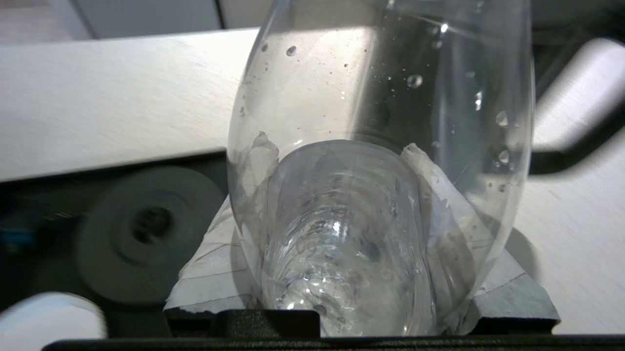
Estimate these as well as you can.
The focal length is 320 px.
* **more distant of pixel (x=179, y=23) / pixel (x=192, y=183):** Pixel (x=179, y=23).
* **lens-to-pixel (x=29, y=93) distance:** 39.3 cm.
* **pixel (x=591, y=284) camera depth:** 29.7 cm.
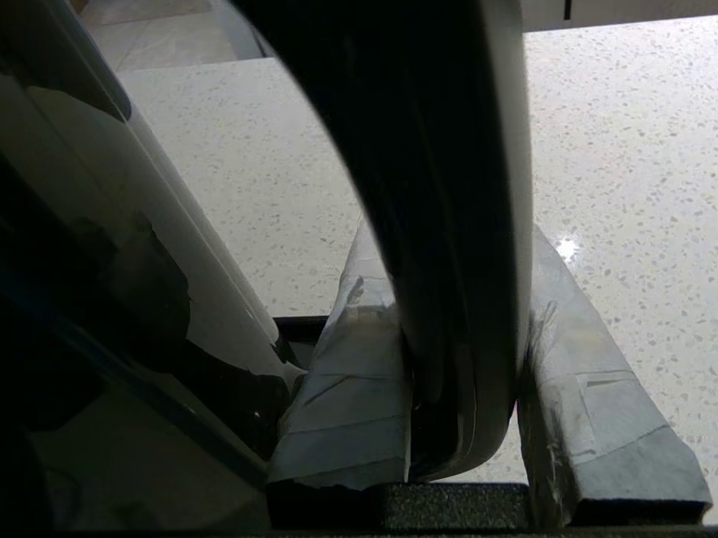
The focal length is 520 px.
* **more distant of pixel (x=715, y=424) / pixel (x=705, y=76):** Pixel (x=705, y=76).
* **lens-to-pixel (x=336, y=218) distance:** 30.5 cm.
* **pixel (x=660, y=260) camera depth:** 23.8 cm.
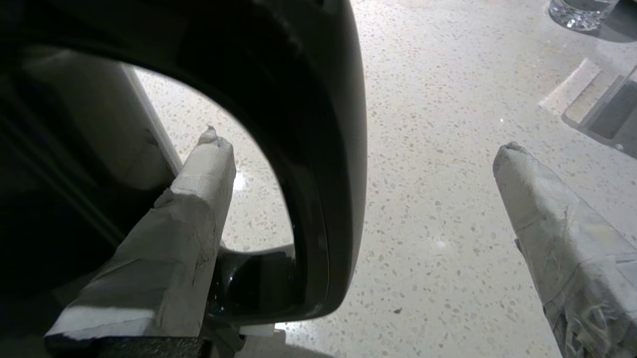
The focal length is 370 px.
* **more distant of pixel (x=509, y=273) / pixel (x=182, y=121):** Pixel (x=182, y=121).
* **lens-to-pixel (x=462, y=185) distance:** 26.6 cm.
* **pixel (x=584, y=88) camera depth:** 32.6 cm.
